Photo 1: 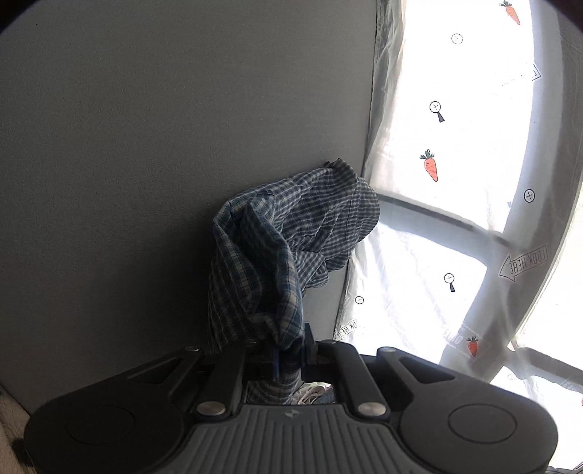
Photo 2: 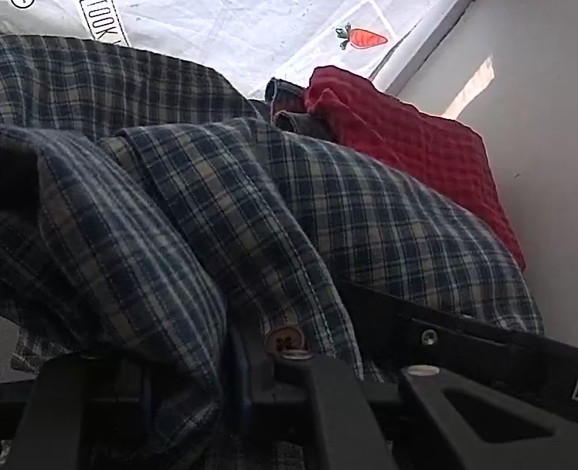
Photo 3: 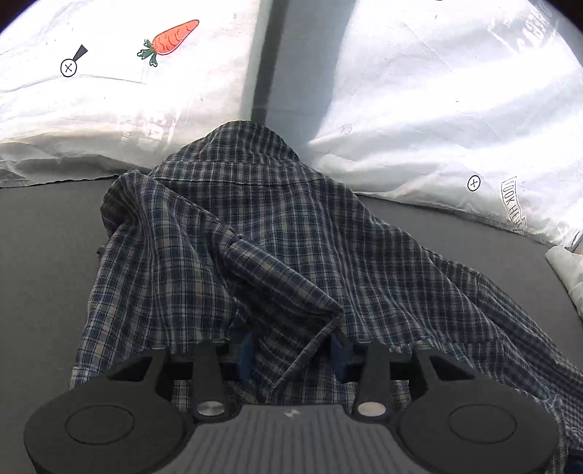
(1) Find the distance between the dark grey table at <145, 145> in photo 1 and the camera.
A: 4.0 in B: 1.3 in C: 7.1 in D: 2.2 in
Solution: C: 7.1 in
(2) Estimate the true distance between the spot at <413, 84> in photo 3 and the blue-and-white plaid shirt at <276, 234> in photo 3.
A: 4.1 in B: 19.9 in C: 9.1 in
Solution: C: 9.1 in
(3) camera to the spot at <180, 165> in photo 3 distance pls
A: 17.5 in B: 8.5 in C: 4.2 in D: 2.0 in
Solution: B: 8.5 in
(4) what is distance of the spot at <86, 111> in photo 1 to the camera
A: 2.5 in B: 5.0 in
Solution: B: 5.0 in
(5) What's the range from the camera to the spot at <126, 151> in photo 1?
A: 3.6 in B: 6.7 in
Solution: B: 6.7 in
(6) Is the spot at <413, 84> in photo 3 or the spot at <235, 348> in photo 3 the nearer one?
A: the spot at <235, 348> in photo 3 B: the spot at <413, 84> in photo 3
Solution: A: the spot at <235, 348> in photo 3
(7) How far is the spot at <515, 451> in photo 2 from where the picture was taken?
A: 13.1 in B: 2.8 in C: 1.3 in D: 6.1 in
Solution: B: 2.8 in
